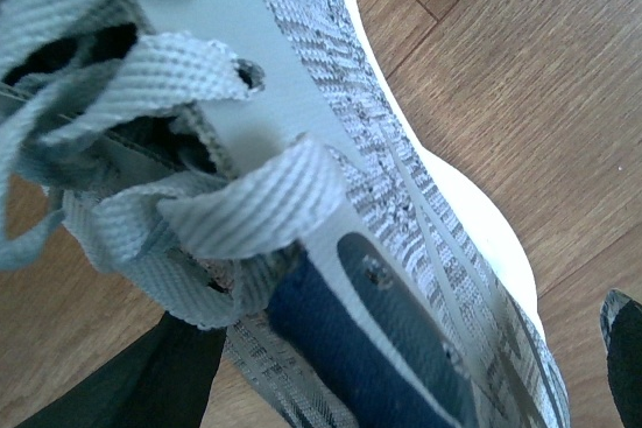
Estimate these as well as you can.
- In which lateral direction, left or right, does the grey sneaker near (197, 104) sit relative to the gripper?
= left
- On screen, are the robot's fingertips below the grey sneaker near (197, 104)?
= yes
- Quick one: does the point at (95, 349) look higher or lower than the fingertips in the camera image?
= lower
